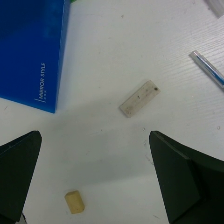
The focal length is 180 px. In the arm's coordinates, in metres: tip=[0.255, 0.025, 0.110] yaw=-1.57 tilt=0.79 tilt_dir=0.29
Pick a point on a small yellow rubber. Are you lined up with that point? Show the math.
Small yellow rubber: pixel (74, 202)
Spot straight below the gripper: (119, 115)
Offset right in the picture ≈ -0.070 m
Offset up in the picture ≈ -0.142 m
Picture right, in the arm's axes = (cos(yaw), sin(yaw)) = (cos(-1.57), sin(-1.57)) = (0.001, -1.000)
Picture up, in the arm's axes = (-sin(yaw), cos(yaw)) = (1.000, 0.001)
Move = offset right × picture right + offset up × picture up = -0.070 × (0.001, -1.000) + (-0.142) × (1.000, 0.001) = (-0.142, 0.070) m
New position = tip + move = (0.255, 0.025) + (-0.142, 0.070) = (0.113, 0.095) m
Length of the move = √((-0.142)² + 0.070²) = 0.158 m
Lined up (within 0.02 m)? 0.158 ≥ 0.02, so no
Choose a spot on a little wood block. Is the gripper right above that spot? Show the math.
Little wood block: pixel (138, 98)
Spot straight below the gripper: (119, 115)
Offset right in the picture ≈ 0.027 m
Offset up in the picture ≈ 0.025 m
Picture right, in the arm's axes = (cos(yaw), sin(yaw)) = (cos(-1.57), sin(-1.57)) = (0.001, -1.000)
Picture up, in the arm's axes = (-sin(yaw), cos(yaw)) = (1.000, 0.001)
Move = offset right × picture right + offset up × picture up = 0.027 × (0.001, -1.000) + 0.025 × (1.000, 0.001) = (0.025, -0.027) m
New position = tip + move = (0.255, 0.025) + (0.025, -0.027) = (0.280, -0.002) m
Length of the move = √(0.025² + (-0.027)²) = 0.037 m
Lined up (within 0.02 m)? 0.037 ≥ 0.02, so no
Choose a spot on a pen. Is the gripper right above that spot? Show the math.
Pen: pixel (221, 81)
Spot straight below the gripper: (119, 115)
Offset right in the picture ≈ 0.124 m
Offset up in the picture ≈ 0.046 m
Picture right, in the arm's axes = (cos(yaw), sin(yaw)) = (cos(-1.57), sin(-1.57)) = (0.001, -1.000)
Picture up, in the arm's axes = (-sin(yaw), cos(yaw)) = (1.000, 0.001)
Move = offset right × picture right + offset up × picture up = 0.124 × (0.001, -1.000) + 0.046 × (1.000, 0.001) = (0.046, -0.124) m
New position = tip + move = (0.255, 0.025) + (0.046, -0.124) = (0.301, -0.099) m
Length of the move = √(0.046² + (-0.124)²) = 0.132 m
Lined up (within 0.02 m)? 0.132 ≥ 0.02, so no
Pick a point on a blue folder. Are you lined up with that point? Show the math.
Blue folder: pixel (7, 47)
Spot straight below the gripper: (119, 115)
Offset right in the picture ≈ -0.176 m
Offset up in the picture ≈ 0.103 m
Picture right, in the arm's axes = (cos(yaw), sin(yaw)) = (cos(-1.57), sin(-1.57)) = (0.001, -1.000)
Picture up, in the arm's axes = (-sin(yaw), cos(yaw)) = (1.000, 0.001)
Move = offset right × picture right + offset up × picture up = -0.176 × (0.001, -1.000) + 0.103 × (1.000, 0.001) = (0.103, 0.176) m
New position = tip + move = (0.255, 0.025) + (0.103, 0.176) = (0.358, 0.201) m
Length of the move = √(0.103² + 0.176²) = 0.204 m
Lined up (within 0.02 m)? 0.204 ≥ 0.02, so no
